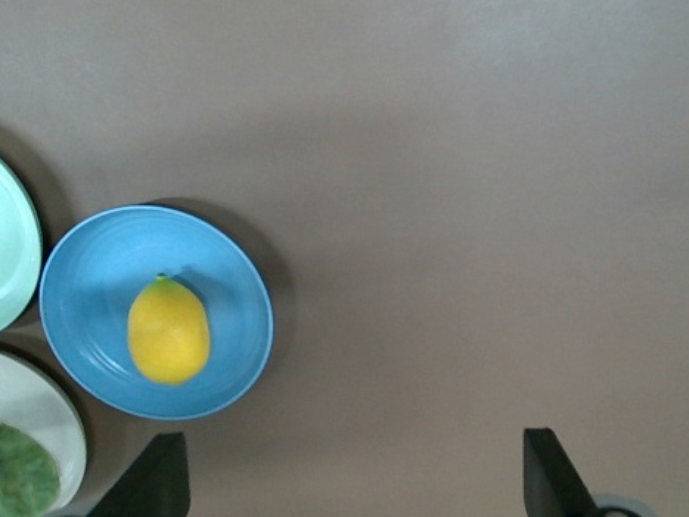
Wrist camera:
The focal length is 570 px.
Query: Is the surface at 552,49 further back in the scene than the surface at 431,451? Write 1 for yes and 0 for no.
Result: 0
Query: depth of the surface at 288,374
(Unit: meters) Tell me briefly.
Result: 0.535 m or so.
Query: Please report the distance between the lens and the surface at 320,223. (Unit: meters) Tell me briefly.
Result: It's about 0.484 m away.
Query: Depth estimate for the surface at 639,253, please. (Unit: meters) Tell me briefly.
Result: Around 0.462 m.
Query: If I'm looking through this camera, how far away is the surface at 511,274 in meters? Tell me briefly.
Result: Close to 0.481 m.
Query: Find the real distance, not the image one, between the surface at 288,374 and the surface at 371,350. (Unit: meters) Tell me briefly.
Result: I'd say 0.080 m.
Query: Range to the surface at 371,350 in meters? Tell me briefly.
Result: 0.519 m.
